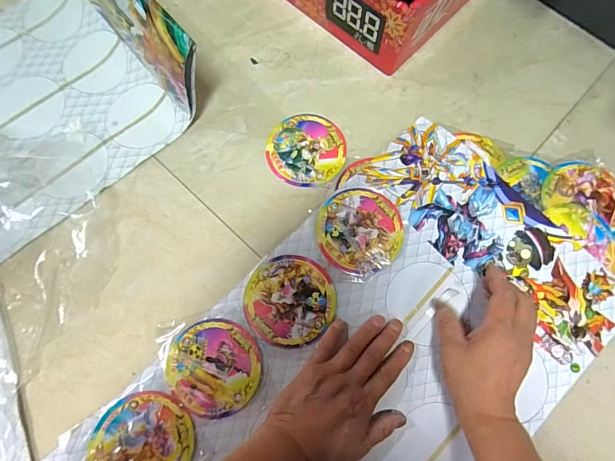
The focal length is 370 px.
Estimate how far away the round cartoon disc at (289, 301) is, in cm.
40.2
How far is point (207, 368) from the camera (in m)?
0.38
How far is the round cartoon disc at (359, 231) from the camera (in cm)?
41.9
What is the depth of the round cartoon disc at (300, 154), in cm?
45.6
